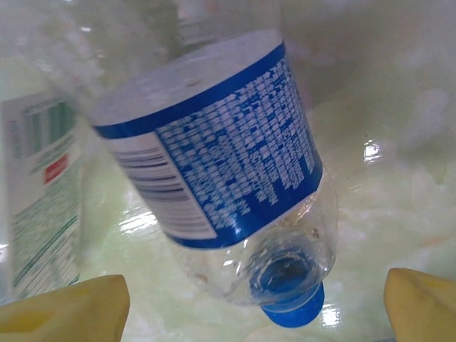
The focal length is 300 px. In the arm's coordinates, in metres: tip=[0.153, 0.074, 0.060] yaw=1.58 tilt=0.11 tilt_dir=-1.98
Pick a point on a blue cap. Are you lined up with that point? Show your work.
Blue cap: at (297, 317)
Spot straight below the gripper: (265, 206)
Offset right in the picture: about 0.016 m
Offset up in the picture: about -0.042 m
Picture right, in the arm's axes = (cos(yaw), sin(yaw)) = (cos(1.58), sin(1.58)) = (-0.009, 1.000)
Picture up, in the arm's axes = (-sin(yaw), cos(yaw)) = (-1.000, -0.009)
Move = offset right * picture right + offset up * picture up = 0.016 * (-0.009, 1.000) + (-0.042) * (-1.000, -0.009) = (0.042, 0.016) m
Goal = tip + move = (0.153, 0.074) + (0.042, 0.016) = (0.195, 0.090) m
Length of the move = sqrt(0.042^2 + 0.016^2) = 0.045 m
Lined up (within 0.02 m)? 0.045 >= 0.02, so no
